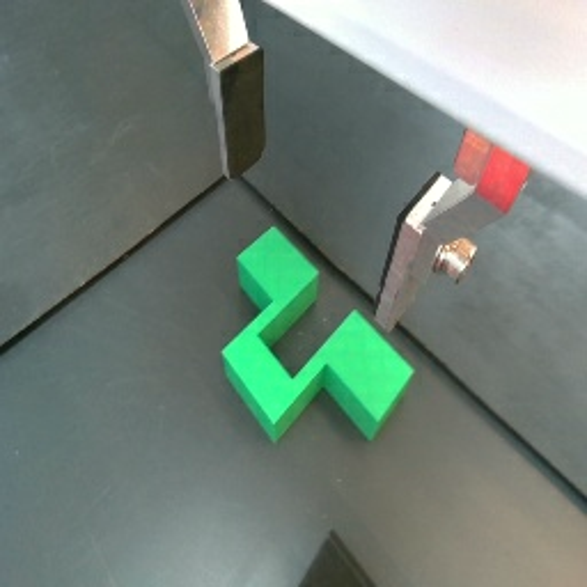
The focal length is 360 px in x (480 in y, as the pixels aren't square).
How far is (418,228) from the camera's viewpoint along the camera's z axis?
106 mm

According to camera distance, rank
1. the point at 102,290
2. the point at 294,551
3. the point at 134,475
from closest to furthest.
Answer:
the point at 294,551
the point at 134,475
the point at 102,290

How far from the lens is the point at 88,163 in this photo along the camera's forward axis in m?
0.333

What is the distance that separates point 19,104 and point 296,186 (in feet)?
0.824

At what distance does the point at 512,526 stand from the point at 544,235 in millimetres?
161

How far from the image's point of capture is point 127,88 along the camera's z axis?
349 millimetres

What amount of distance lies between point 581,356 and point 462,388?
0.270 feet

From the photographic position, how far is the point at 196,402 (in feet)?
0.954

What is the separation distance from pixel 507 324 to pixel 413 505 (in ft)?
0.421

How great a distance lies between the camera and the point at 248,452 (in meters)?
0.273

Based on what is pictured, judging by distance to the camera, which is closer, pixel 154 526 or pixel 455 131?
pixel 154 526

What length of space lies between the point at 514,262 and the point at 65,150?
1.276ft

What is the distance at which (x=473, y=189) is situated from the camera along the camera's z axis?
94 mm

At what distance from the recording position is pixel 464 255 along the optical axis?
0.366 feet

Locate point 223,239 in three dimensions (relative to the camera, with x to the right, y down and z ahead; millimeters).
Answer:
(-65, -44, 374)

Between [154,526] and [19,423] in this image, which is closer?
[154,526]

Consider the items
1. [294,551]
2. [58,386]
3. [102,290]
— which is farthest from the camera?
[102,290]

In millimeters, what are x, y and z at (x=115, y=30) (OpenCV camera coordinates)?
(-164, -191, 341)

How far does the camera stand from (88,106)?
0.331 metres

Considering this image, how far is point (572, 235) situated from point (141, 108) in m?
0.383

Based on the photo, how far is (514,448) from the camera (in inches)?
10.90

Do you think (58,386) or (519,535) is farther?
(58,386)

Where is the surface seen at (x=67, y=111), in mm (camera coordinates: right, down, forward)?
(-198, -126, 322)
